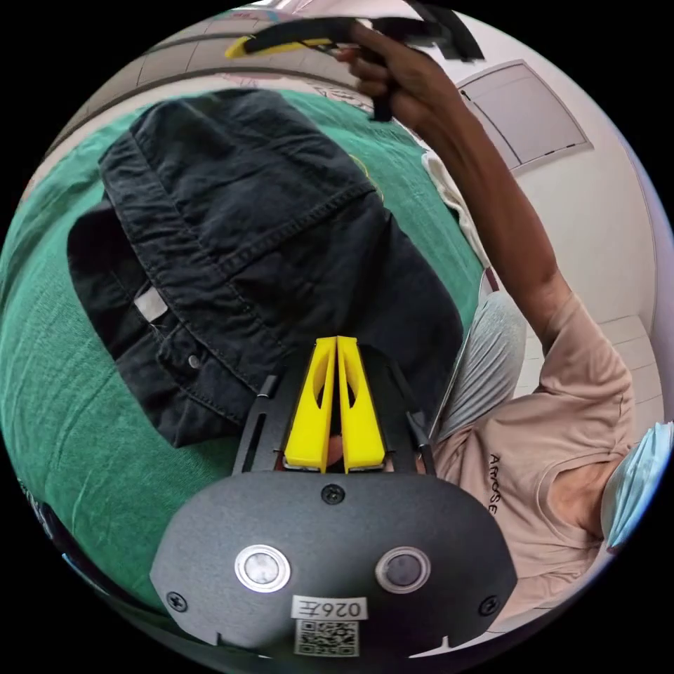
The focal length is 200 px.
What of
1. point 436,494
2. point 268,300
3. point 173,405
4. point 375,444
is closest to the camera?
point 436,494

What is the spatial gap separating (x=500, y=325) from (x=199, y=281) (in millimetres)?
667

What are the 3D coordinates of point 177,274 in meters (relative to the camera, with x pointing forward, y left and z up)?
(0.127, 0.137, 0.057)

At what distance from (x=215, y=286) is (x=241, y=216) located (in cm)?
7.4

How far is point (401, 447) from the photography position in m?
0.064

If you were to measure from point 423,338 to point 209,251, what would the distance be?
294 mm

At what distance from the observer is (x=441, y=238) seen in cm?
44.0

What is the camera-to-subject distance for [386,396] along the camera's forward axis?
8.4cm

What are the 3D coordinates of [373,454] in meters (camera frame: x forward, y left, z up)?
(0.062, -0.012, -0.039)

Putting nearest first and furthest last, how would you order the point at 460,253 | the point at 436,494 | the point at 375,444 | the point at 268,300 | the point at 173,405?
the point at 436,494, the point at 375,444, the point at 173,405, the point at 268,300, the point at 460,253

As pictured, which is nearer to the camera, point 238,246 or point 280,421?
point 280,421

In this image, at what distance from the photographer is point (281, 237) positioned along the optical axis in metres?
0.176

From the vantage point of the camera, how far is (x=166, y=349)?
0.387ft

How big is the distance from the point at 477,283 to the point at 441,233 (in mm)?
225

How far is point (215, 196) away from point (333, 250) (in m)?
0.141

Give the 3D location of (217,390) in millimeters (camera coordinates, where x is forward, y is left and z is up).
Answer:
(132, 94, -37)

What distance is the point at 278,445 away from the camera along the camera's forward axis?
6.4 centimetres

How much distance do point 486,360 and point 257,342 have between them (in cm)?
58.2

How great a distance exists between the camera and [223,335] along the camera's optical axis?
0.475 ft

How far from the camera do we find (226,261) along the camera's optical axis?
0.150 metres

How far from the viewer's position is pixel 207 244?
0.458 ft

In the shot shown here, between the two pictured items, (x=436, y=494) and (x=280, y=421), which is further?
(x=280, y=421)

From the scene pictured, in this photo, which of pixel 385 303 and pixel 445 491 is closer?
pixel 445 491
